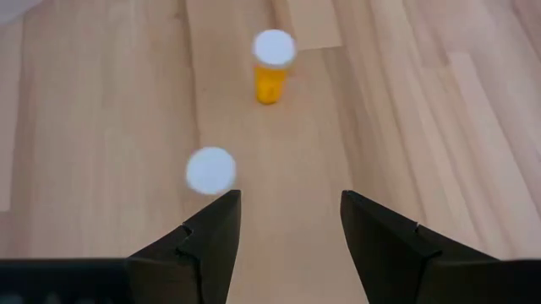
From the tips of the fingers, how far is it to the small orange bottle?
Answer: About 10.2 centimetres
